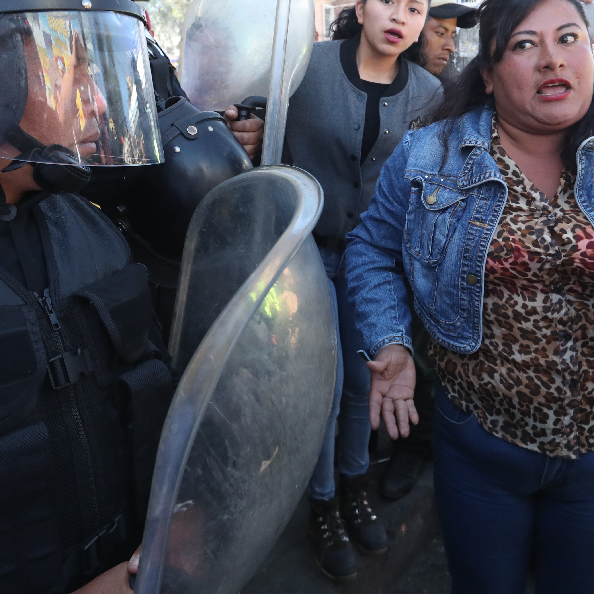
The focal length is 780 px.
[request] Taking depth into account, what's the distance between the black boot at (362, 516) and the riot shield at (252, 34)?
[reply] 1.19 m
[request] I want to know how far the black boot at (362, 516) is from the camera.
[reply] 1.91 m
